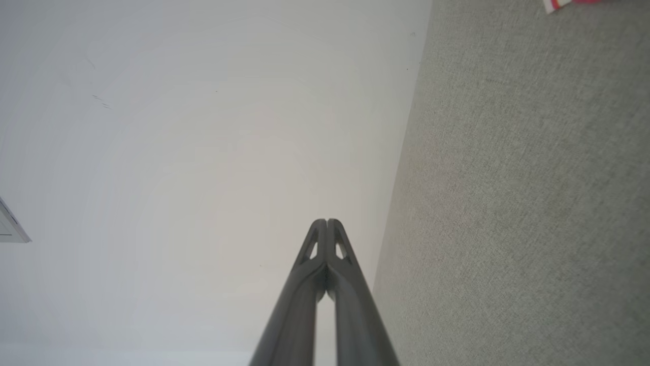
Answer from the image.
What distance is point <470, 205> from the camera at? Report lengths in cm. 19 cm.
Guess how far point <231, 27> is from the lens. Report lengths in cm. 40 cm.
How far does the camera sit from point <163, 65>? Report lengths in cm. 40 cm.
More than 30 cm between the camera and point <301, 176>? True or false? True.
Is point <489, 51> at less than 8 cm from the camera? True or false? False.
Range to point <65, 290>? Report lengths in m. 0.60 m.
